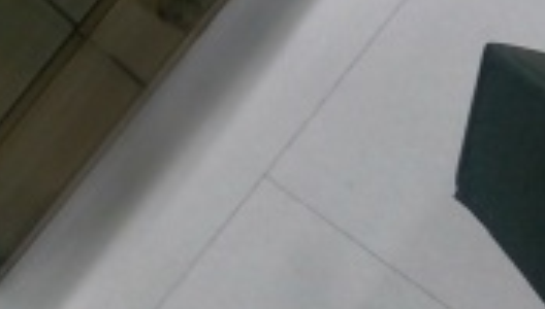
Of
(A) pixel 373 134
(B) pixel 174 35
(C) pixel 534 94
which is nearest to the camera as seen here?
(C) pixel 534 94

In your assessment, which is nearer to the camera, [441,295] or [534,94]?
[534,94]

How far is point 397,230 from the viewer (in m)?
0.163

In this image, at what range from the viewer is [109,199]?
7.85 inches

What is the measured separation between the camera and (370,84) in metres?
0.181

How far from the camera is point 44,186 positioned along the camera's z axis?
7.72 inches

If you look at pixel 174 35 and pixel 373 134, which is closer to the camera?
pixel 373 134

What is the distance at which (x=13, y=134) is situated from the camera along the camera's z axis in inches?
7.10

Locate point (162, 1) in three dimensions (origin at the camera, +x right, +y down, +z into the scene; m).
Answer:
(-0.032, -0.045, 0.193)

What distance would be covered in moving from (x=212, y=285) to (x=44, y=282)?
5.7 centimetres

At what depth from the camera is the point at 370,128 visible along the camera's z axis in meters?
0.176

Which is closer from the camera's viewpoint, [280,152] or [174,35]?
[280,152]

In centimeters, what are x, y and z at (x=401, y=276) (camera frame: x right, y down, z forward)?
(2.8, 2.7, 15.8)

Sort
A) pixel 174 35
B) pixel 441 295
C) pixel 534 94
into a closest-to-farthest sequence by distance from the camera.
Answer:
pixel 534 94 < pixel 441 295 < pixel 174 35

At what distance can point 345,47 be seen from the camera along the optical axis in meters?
0.189

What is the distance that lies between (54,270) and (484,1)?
141mm

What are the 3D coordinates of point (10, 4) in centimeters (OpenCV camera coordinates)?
(-6.6, -3.8, 16.2)

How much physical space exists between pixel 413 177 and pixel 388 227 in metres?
0.013

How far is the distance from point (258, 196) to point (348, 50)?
47 millimetres

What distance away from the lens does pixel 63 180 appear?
7.88 inches

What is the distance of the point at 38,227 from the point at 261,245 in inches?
2.95

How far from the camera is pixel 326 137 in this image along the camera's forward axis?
7.08 inches

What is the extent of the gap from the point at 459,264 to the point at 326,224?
32mm
